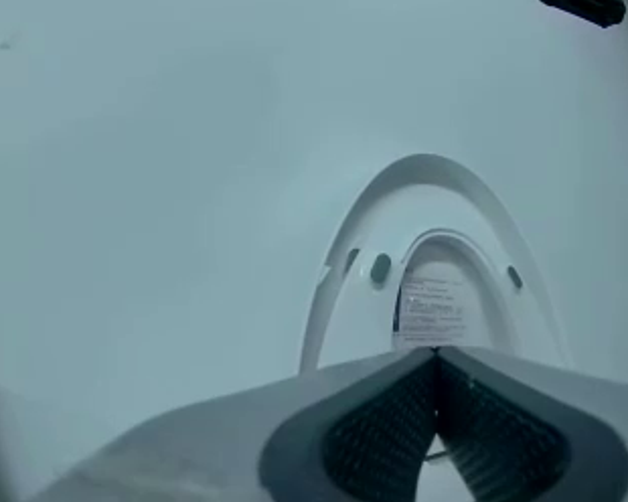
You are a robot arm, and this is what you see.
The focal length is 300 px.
the spot at pixel (424, 106) z distance from camera ... 467mm
the spot at pixel (167, 217) depth ... 391mm
depth separation the spot at pixel (284, 357) to the spot at pixel (608, 179) ... 209mm
the spot at pixel (319, 171) depth value ... 431mm
the spot at pixel (560, 284) depth from viewpoint ... 584mm
3D dist the spot at pixel (167, 217) to the spot at pixel (284, 357) ... 232mm
the spot at pixel (560, 284) distance from the spot at pixel (608, 179) ... 453mm
